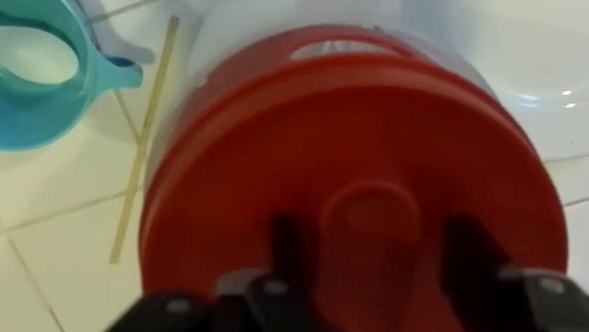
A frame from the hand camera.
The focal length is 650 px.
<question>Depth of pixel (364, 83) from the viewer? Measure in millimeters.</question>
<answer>155 mm</answer>
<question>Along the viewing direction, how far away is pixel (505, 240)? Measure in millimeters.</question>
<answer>173 mm</answer>
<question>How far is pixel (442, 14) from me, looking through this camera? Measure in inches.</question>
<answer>15.4 in</answer>
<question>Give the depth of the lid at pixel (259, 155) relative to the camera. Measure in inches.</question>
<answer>6.2 in</answer>
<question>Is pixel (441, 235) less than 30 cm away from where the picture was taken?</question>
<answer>Yes</answer>
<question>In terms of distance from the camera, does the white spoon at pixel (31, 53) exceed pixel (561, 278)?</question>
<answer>Yes</answer>
